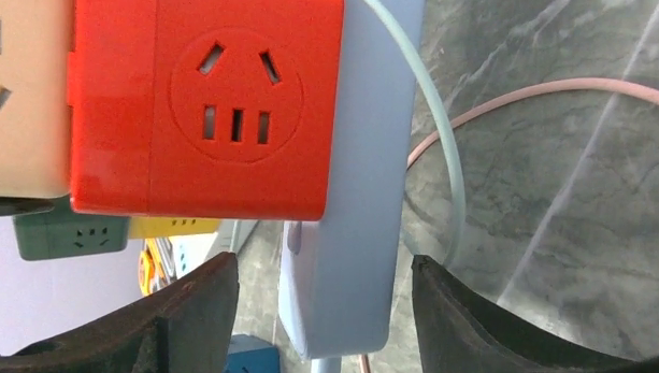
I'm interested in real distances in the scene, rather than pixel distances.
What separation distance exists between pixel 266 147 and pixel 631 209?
0.309 ft

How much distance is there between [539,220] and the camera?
0.461 ft

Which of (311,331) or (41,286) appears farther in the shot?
(41,286)

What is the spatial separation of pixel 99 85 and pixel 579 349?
0.348 ft

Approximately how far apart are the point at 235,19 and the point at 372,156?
47 mm

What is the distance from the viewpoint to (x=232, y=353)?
0.293 m

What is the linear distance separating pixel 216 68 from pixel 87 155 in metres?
0.034

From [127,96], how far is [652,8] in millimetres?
127

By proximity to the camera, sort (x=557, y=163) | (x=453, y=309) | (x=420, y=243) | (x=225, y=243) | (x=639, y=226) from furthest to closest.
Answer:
(x=225, y=243) > (x=420, y=243) > (x=557, y=163) > (x=639, y=226) > (x=453, y=309)

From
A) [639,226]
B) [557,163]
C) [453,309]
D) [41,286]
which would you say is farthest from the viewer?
[41,286]

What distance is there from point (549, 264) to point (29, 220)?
0.826 feet

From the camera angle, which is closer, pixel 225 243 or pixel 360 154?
pixel 360 154

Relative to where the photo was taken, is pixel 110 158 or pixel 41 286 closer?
pixel 110 158

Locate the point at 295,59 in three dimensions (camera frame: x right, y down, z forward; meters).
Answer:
(-0.008, -0.030, 0.112)

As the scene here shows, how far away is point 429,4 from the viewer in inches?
7.36

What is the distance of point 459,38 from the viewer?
0.565 ft

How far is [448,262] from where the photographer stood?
0.168m

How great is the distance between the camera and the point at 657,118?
0.113 metres

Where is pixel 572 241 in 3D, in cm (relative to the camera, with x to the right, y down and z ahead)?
(7.0, 1.6, 13.1)

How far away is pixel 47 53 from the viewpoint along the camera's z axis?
0.102 m

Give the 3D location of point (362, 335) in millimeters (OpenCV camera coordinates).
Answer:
(10, 44, 137)

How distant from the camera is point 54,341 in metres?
0.079

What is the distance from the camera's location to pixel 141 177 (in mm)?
106
